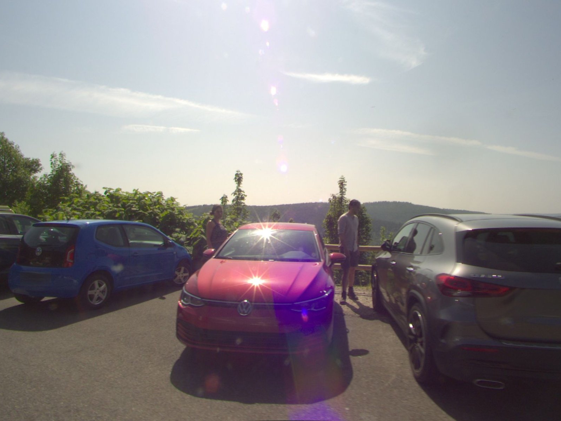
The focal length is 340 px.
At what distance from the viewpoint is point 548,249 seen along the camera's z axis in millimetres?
2810

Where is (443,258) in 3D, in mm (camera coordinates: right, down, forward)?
(1467, 414, 3044)

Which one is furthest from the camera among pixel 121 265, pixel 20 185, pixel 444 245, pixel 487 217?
pixel 20 185

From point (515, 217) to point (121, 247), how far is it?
19.9 ft

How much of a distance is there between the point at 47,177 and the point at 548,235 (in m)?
22.1

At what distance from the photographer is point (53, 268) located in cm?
556

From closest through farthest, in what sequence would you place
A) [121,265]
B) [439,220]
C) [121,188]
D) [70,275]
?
1. [439,220]
2. [70,275]
3. [121,265]
4. [121,188]

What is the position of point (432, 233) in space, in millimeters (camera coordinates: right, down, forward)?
(1685, 240, 3763)

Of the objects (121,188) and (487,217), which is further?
(121,188)

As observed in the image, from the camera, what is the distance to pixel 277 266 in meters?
4.03

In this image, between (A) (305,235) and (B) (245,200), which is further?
(B) (245,200)

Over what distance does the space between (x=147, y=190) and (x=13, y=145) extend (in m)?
25.1

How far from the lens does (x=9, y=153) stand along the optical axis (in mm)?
28759

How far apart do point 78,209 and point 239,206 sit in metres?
6.38

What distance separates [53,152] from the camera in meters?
19.1

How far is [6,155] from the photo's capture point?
2966cm

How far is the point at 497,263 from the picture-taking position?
300 cm

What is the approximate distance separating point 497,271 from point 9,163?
117ft

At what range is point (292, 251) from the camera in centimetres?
656

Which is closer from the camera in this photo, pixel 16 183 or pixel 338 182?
pixel 338 182

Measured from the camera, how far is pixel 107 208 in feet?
34.0

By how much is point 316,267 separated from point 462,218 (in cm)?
165

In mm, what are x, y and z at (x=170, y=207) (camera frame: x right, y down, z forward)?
(-3428, -82, 10836)
